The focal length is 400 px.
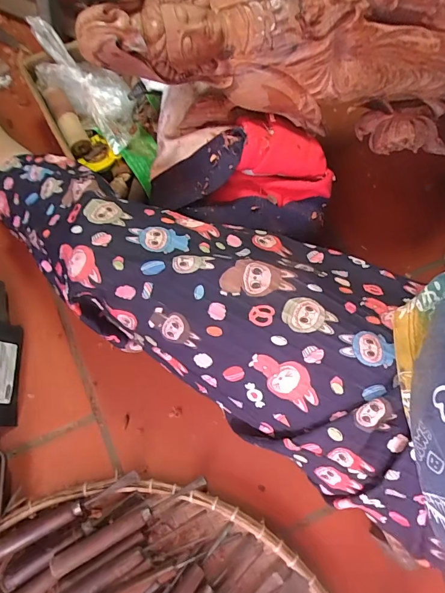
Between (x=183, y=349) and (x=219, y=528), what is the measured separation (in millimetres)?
254

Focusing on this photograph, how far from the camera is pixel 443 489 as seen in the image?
27.8cm

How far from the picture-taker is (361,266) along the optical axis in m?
0.418

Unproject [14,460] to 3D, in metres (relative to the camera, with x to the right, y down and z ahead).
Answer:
(-0.253, 0.200, 0.488)

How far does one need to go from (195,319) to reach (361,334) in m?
0.144

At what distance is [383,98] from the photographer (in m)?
0.454

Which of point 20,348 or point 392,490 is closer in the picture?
point 392,490

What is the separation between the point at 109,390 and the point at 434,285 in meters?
0.391

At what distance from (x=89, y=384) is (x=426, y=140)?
51.4 centimetres

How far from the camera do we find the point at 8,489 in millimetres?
458

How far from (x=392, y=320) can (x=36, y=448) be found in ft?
1.443

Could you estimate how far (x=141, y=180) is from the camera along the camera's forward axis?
539 millimetres

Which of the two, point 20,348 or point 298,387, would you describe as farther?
point 20,348

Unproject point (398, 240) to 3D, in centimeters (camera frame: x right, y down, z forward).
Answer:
(26.5, -8.4, 60.1)

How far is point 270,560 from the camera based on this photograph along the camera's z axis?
1.514 ft

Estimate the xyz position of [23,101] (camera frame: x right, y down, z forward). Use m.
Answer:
(-0.316, -0.309, 0.637)

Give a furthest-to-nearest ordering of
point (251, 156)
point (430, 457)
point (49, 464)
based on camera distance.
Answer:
point (49, 464), point (251, 156), point (430, 457)

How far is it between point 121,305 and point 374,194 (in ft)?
1.449

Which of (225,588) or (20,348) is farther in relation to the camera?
(20,348)

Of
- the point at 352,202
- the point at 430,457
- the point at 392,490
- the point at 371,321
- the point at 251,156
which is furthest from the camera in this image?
the point at 352,202

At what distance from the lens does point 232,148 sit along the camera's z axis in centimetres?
43.7

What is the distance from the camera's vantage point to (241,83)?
399 millimetres

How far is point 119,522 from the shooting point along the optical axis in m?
0.453
